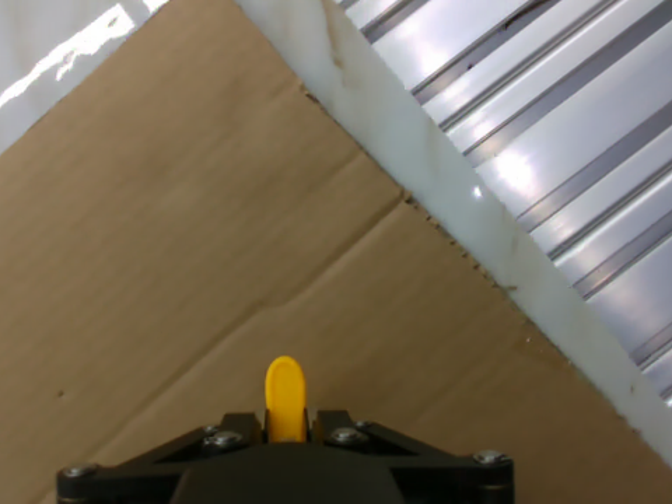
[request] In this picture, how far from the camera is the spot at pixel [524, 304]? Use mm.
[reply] The spot at pixel [524, 304] sits about 300 mm away.
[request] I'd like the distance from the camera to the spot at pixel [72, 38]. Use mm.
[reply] It's 310 mm away.
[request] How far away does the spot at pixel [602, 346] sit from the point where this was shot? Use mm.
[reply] I'd estimate 299 mm.
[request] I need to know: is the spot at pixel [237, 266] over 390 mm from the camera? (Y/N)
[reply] N.
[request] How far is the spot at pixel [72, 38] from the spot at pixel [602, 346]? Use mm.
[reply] roughly 295 mm
